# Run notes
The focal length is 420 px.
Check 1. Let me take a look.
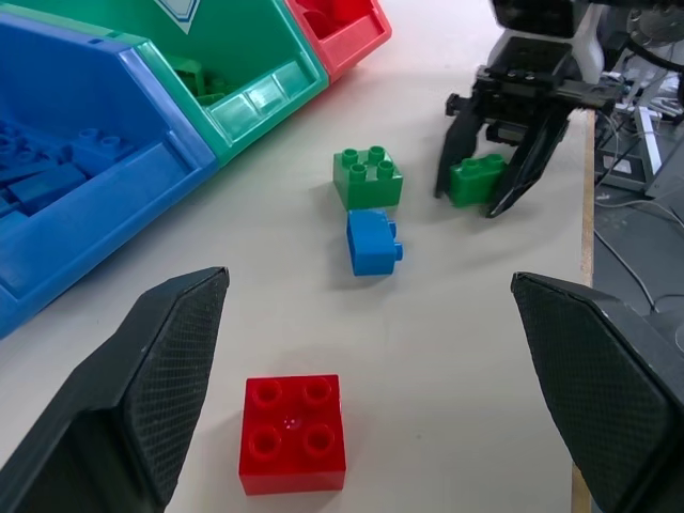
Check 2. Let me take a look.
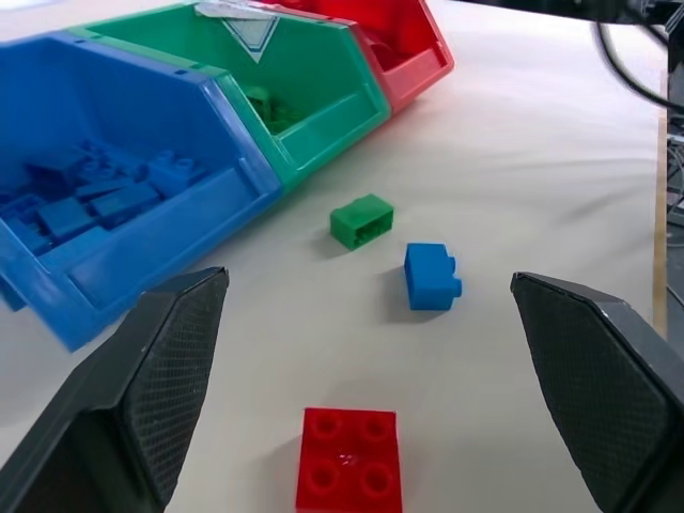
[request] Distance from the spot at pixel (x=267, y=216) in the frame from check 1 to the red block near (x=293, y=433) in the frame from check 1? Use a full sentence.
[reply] Measured point to point, the red block near (x=293, y=433) in the frame from check 1 and the spot at pixel (x=267, y=216) in the frame from check 1 are 13.6 cm apart.
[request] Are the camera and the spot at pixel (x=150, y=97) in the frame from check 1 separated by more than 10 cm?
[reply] yes
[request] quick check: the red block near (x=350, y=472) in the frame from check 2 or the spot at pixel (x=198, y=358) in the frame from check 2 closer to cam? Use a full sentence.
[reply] Out of the red block near (x=350, y=472) in the frame from check 2 and the spot at pixel (x=198, y=358) in the frame from check 2, closest to the camera is the spot at pixel (x=198, y=358) in the frame from check 2.
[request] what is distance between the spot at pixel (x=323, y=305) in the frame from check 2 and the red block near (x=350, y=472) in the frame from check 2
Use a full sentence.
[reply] Taking depth into account, the spot at pixel (x=323, y=305) in the frame from check 2 and the red block near (x=350, y=472) in the frame from check 2 are 9.1 cm apart.
